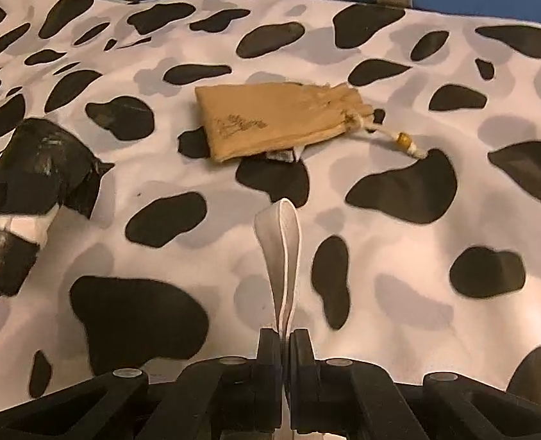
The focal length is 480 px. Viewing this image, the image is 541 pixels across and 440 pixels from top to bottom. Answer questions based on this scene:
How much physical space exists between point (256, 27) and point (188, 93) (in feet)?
0.402

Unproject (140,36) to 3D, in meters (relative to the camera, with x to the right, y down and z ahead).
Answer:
(-0.166, -0.233, 0.567)

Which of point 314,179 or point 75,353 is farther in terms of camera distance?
point 314,179

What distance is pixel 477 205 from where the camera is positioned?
301 mm

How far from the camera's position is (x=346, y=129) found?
370 mm

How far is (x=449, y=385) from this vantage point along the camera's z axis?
0.084 meters

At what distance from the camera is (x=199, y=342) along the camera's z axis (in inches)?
10.91

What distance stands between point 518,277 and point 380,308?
0.281ft

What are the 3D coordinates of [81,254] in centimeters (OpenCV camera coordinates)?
(-13.9, 2.5, 33.5)

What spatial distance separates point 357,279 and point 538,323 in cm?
11.2

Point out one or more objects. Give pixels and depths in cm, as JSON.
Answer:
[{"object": "tan drawstring pouch", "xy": [277, 120], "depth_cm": 35.2}]

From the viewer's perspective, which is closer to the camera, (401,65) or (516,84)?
(516,84)

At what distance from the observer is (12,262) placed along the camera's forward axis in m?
0.196

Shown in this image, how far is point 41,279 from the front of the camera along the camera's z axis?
32.1 centimetres

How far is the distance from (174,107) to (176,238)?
163 millimetres

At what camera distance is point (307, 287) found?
11.47 inches

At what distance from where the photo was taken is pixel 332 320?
27.1 cm

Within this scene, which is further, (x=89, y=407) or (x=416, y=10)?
(x=416, y=10)
